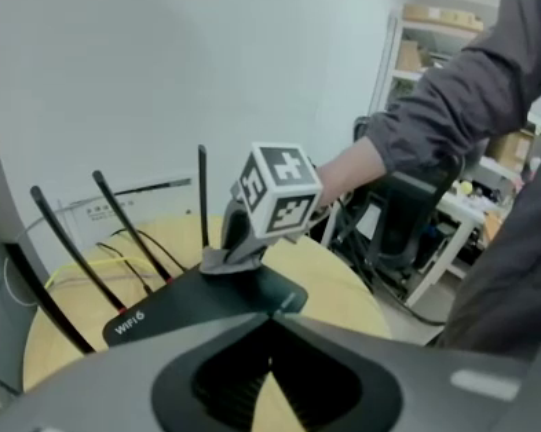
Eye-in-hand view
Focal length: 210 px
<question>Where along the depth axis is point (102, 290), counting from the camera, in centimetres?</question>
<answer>Its depth is about 19.5 centimetres.</answer>
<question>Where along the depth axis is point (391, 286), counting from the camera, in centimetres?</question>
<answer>Its depth is about 121.6 centimetres.</answer>
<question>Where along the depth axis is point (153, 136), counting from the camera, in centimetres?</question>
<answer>Its depth is about 40.1 centimetres.</answer>
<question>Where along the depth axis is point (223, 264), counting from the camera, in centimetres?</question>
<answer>Its depth is about 31.7 centimetres.</answer>
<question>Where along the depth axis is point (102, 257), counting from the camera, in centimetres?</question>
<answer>Its depth is about 33.2 centimetres.</answer>
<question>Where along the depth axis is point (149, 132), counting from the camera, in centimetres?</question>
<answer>Its depth is about 39.0 centimetres.</answer>
